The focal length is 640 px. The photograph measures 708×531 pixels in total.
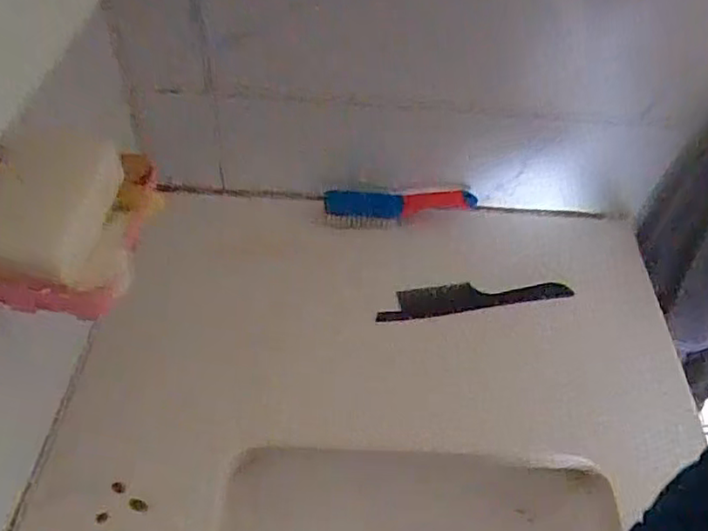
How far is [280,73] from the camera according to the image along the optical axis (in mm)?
563

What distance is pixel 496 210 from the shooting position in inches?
27.61

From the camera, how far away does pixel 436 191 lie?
697 mm

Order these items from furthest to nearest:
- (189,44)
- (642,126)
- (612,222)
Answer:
(612,222)
(642,126)
(189,44)

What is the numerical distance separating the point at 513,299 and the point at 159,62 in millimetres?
398

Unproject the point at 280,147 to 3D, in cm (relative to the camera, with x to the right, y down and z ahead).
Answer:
(-7.4, -12.1, 67.1)

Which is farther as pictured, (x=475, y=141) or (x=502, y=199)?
(x=502, y=199)

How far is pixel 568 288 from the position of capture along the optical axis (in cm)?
62.8

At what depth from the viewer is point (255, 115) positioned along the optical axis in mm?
641

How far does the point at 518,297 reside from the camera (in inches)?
24.17

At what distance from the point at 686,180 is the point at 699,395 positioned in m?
0.27

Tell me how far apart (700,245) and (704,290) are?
48 millimetres

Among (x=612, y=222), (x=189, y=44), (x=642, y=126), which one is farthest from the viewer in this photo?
(x=612, y=222)

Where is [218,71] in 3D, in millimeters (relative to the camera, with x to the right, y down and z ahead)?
(-120, -173, 591)

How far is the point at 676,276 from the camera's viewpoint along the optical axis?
638mm

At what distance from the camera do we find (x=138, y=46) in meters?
0.60

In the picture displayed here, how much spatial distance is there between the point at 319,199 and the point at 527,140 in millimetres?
224

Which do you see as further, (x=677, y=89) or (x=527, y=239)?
(x=527, y=239)

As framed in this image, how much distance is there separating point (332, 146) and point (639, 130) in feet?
1.02

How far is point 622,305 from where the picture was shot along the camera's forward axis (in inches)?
24.09

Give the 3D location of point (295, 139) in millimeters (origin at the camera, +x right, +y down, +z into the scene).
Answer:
(-57, -126, 651)
